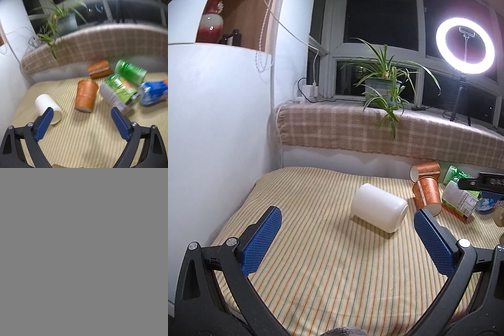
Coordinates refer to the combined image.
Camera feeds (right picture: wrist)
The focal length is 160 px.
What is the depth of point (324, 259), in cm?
23.0
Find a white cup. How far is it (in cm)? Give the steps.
Pixel: (378, 207)
Endpoints: (370, 224), (386, 191)
Apparent size = √((386 - 370)² + (224 - 191)²) = 37 px
True size ≈ 6.9 cm
Distance = focal length · true size / apparent size = 160 · 6.9 / 37 = 29.8 cm
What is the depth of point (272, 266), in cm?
20.0
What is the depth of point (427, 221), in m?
0.09
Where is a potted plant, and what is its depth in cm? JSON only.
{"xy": [382, 88], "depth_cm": 52.5}
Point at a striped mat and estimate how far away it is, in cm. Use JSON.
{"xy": [333, 271], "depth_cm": 21.1}
